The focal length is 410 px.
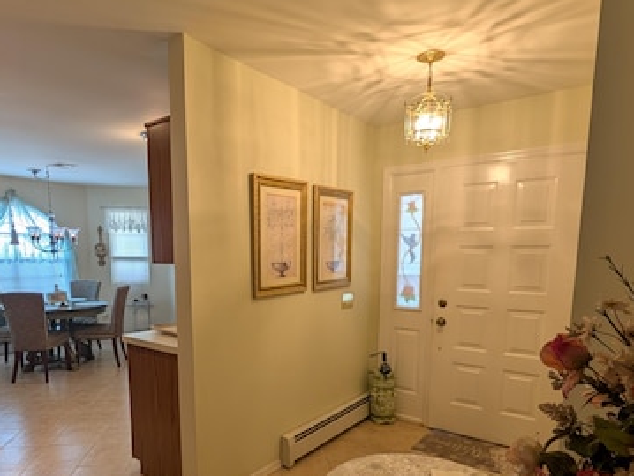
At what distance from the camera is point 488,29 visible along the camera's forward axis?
2249 mm

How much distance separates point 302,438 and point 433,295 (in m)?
1.55

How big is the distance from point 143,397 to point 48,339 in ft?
9.32

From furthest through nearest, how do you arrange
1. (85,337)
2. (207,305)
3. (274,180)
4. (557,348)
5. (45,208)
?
(45,208)
(85,337)
(274,180)
(207,305)
(557,348)

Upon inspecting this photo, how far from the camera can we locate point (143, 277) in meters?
7.03

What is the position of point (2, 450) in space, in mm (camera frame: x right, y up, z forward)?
(-2395, -1614, 2691)

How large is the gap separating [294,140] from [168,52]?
3.03 feet

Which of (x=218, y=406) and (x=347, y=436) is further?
(x=347, y=436)

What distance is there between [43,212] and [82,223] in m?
0.60

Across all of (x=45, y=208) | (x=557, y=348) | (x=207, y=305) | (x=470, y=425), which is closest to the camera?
(x=557, y=348)

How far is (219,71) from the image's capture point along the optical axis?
236 centimetres

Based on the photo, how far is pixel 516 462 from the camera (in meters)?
0.67

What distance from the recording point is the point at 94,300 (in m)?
5.95

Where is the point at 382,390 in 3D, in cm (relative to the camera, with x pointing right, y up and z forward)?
(54, -133, 340)

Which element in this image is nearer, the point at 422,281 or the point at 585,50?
the point at 585,50

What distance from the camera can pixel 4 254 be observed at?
5.61 m

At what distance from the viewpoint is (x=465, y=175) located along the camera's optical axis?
10.9 feet

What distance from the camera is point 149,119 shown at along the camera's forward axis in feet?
11.4

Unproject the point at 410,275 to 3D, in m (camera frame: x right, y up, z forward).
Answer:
(0.76, -0.36, 3.53)

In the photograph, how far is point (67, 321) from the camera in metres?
4.96

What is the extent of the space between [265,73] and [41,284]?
17.9 feet

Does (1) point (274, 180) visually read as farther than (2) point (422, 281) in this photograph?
No

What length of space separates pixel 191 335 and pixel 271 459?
111 cm
